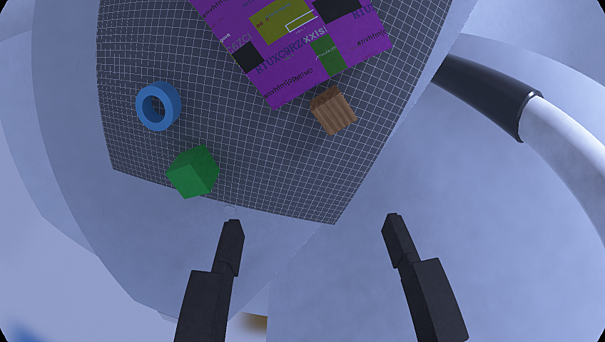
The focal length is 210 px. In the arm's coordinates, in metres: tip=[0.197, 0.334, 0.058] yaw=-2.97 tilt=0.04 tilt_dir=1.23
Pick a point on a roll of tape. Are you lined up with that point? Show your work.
Roll of tape: pixel (148, 110)
Where the gripper would land: (309, 144)
Offset right in the picture ≈ -0.179 m
Offset up in the picture ≈ 0.058 m
Picture right, in the arm's axes = (cos(yaw), sin(yaw)) = (cos(-2.97), sin(-2.97)) = (-0.985, -0.171)
Picture up, in the arm's axes = (-sin(yaw), cos(yaw)) = (0.171, -0.985)
Move = offset right × picture right + offset up × picture up = -0.179 × (-0.985, -0.171) + 0.058 × (0.171, -0.985) = (0.186, -0.027) m
Goal = tip + move = (0.197, 0.334) + (0.186, -0.027) = (0.383, 0.307) m
Length of the move = √(0.186² + (-0.027)²) = 0.188 m
Lined up (within 0.02 m)? 0.188 ≥ 0.02, so no
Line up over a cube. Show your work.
Cube: pixel (332, 110)
Where the gripper would land: (309, 144)
Offset right in the picture ≈ 0.018 m
Offset up in the picture ≈ 0.052 m
Picture right, in the arm's axes = (cos(yaw), sin(yaw)) = (cos(-2.97), sin(-2.97)) = (-0.985, -0.171)
Picture up, in the arm's axes = (-sin(yaw), cos(yaw)) = (0.171, -0.985)
Move = offset right × picture right + offset up × picture up = 0.018 × (-0.985, -0.171) + 0.052 × (0.171, -0.985) = (-0.009, -0.054) m
Goal = tip + move = (0.197, 0.334) + (-0.009, -0.054) = (0.188, 0.280) m
Length of the move = √((-0.009)² + (-0.054)²) = 0.055 m
Lined up already (within 0.02 m)? 0.055 ≥ 0.02, so no
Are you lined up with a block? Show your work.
Block: pixel (193, 172)
Where the gripper would land: (309, 144)
Offset right in the picture ≈ -0.121 m
Offset up in the picture ≈ -0.004 m
Picture right, in the arm's axes = (cos(yaw), sin(yaw)) = (cos(-2.97), sin(-2.97)) = (-0.985, -0.171)
Picture up, in the arm's axes = (-sin(yaw), cos(yaw)) = (0.171, -0.985)
Move = offset right × picture right + offset up × picture up = -0.121 × (-0.985, -0.171) + (-0.004) × (0.171, -0.985) = (0.119, 0.025) m
Goal = tip + move = (0.197, 0.334) + (0.119, 0.025) = (0.316, 0.359) m
Length of the move = √(0.119² + 0.025²) = 0.122 m
Lined up (within 0.02 m)? 0.122 ≥ 0.02, so no
